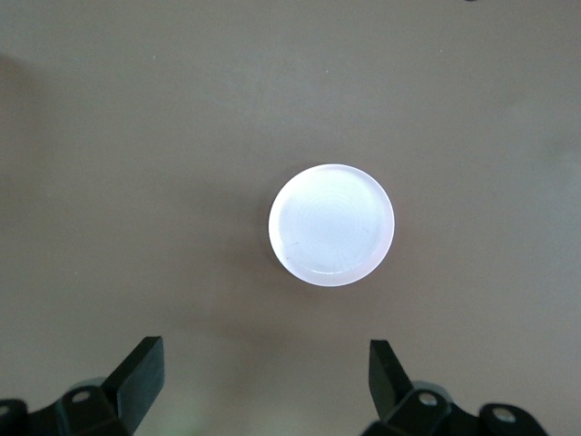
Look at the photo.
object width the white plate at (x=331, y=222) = 18.5 centimeters
